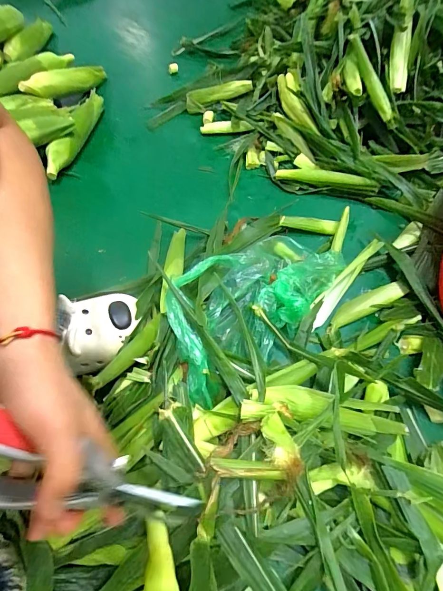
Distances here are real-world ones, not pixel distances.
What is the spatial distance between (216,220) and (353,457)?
0.454 m

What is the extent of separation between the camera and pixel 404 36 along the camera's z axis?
2.038 feet

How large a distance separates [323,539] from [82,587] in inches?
11.08

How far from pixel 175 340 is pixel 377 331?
31.0cm

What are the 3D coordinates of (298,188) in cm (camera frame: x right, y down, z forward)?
(15.3, -21.1, 67.1)

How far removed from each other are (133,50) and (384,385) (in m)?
1.058

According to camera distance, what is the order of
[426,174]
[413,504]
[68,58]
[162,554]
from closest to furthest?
[162,554], [413,504], [426,174], [68,58]

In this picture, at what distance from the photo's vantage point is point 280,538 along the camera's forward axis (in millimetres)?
365

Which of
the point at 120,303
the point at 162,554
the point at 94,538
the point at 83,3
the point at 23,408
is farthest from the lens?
the point at 83,3

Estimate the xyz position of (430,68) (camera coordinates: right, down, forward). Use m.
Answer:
(0.371, -0.402, 0.601)

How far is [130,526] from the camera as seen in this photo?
400 mm

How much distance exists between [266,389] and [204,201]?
1.359 ft

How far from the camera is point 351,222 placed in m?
0.629

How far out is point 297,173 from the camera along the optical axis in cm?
66.6

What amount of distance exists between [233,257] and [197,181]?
0.289 metres

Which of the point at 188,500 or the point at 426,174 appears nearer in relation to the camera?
the point at 188,500

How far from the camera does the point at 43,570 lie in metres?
0.368

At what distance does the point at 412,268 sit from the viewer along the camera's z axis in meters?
0.545

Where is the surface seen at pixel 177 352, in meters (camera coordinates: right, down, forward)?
(-0.060, 0.078, 0.461)

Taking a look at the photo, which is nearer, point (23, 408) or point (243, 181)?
point (23, 408)

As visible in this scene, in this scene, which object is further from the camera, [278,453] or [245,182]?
[245,182]

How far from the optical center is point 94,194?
72.9 centimetres

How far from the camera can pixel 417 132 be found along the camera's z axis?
2.075 feet
